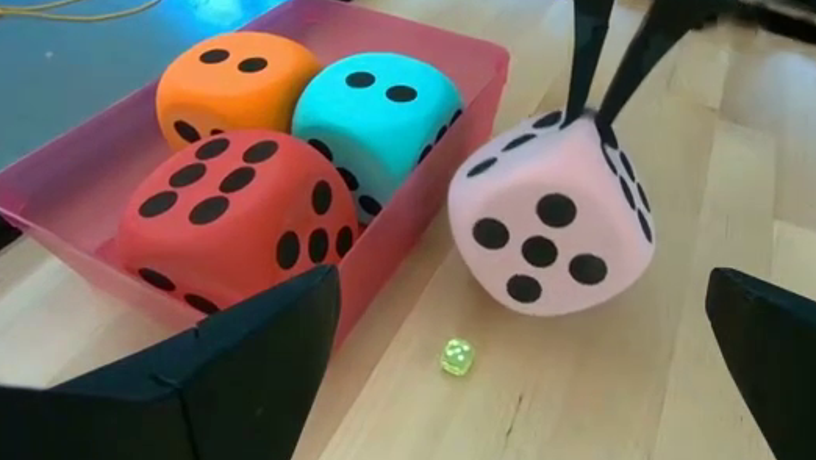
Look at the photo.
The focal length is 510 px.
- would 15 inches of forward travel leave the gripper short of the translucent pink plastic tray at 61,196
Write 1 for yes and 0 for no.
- 0
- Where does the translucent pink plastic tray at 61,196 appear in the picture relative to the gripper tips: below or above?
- The translucent pink plastic tray at 61,196 appears above the gripper tips in the picture.
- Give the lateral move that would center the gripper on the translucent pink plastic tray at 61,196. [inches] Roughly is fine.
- Looks like 10 inches left.
